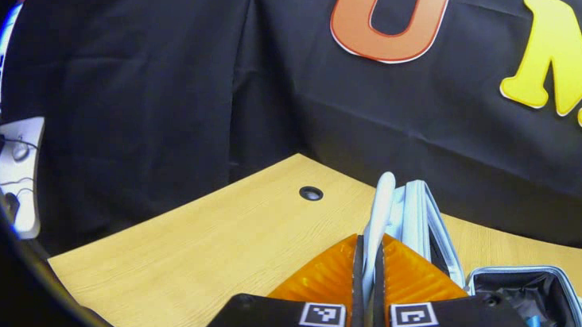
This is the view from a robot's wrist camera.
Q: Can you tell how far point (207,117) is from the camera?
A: Roughly 66.6 cm.
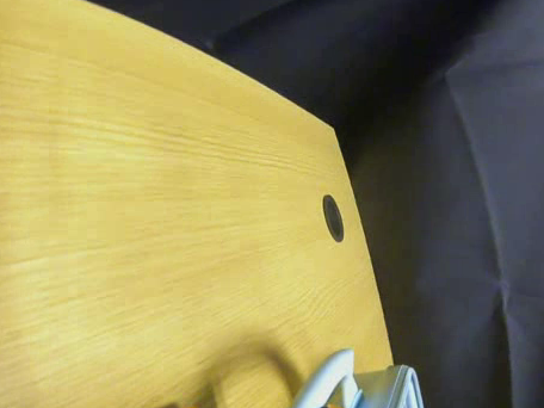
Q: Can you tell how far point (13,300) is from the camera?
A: Roughly 8.7 cm.
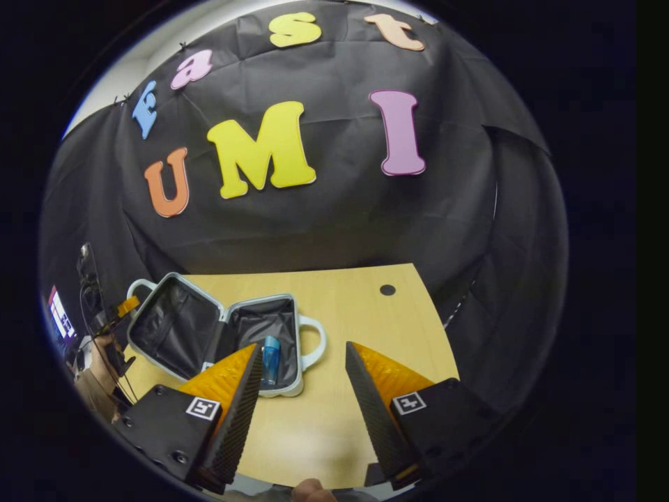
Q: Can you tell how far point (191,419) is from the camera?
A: Roughly 4.8 cm.
